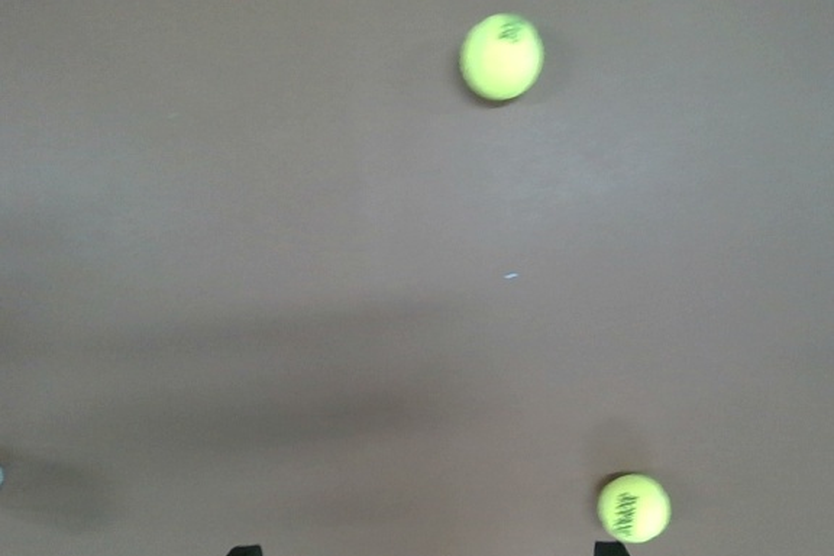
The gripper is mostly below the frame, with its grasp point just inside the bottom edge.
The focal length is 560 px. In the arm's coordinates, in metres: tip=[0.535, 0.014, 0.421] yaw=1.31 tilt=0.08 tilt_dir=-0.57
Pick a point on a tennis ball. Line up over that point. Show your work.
Tennis ball: at (503, 49)
Spot straight below the gripper: (462, 325)
Error right in the image: about 0.040 m
Error up in the image: about 0.247 m
Image right, in the arm's axes = (cos(yaw), sin(yaw)) = (cos(1.31), sin(1.31)) = (0.258, 0.966)
Image up, in the arm's axes = (-sin(yaw), cos(yaw)) = (-0.966, 0.258)
Move = error right * image right + error up * image up = 0.040 * (0.258, 0.966) + 0.247 * (-0.966, 0.258) = (-0.228, 0.102) m
New position = tip + move = (0.535, 0.014) + (-0.228, 0.102) = (0.307, 0.116) m
Distance to move = sqrt((-0.228)^2 + 0.102^2) = 0.250 m
Already lined up (within 0.02 m)? 0.250 >= 0.02, so no
